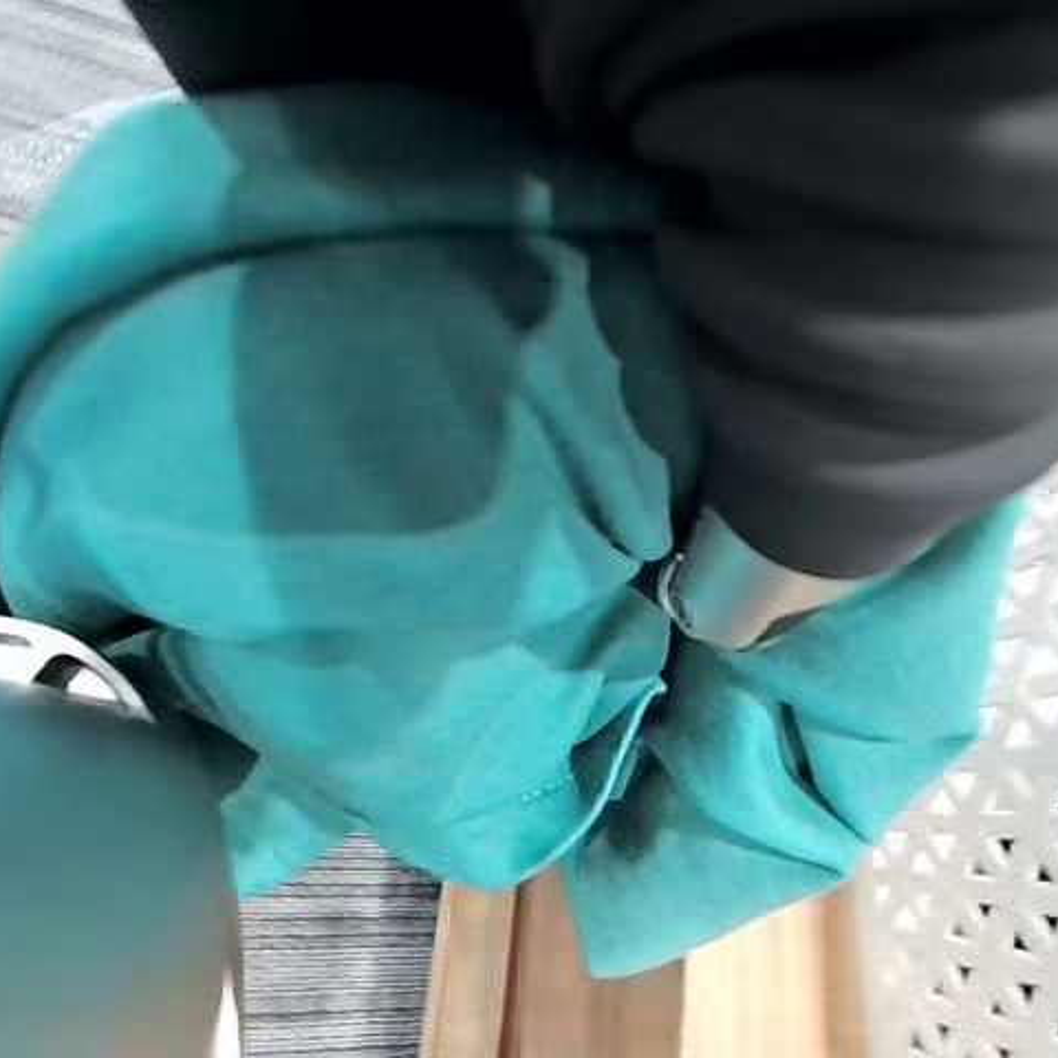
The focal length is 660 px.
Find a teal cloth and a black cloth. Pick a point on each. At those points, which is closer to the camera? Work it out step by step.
Teal cloth: at (311, 395), depth: about 7.2 cm
Black cloth: at (944, 203), depth: about 4.6 cm
Depths: 4.6 < 7.2
Answer: black cloth
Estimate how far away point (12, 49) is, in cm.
57.5
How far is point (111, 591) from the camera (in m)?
0.080
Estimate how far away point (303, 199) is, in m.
0.068
